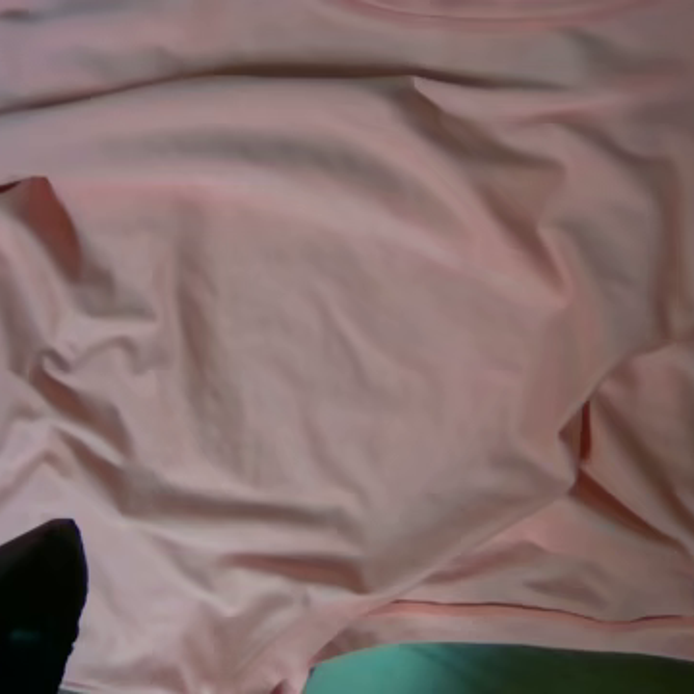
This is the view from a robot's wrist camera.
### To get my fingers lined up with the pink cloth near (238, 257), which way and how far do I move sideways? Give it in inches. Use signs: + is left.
3.1

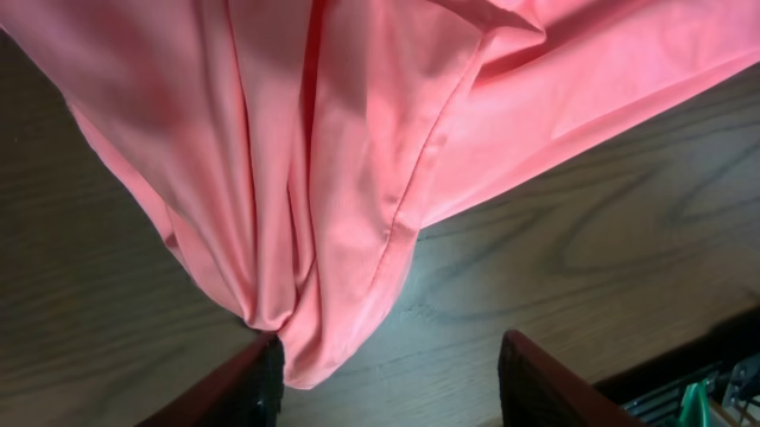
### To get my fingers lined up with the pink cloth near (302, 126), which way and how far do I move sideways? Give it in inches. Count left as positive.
1.1

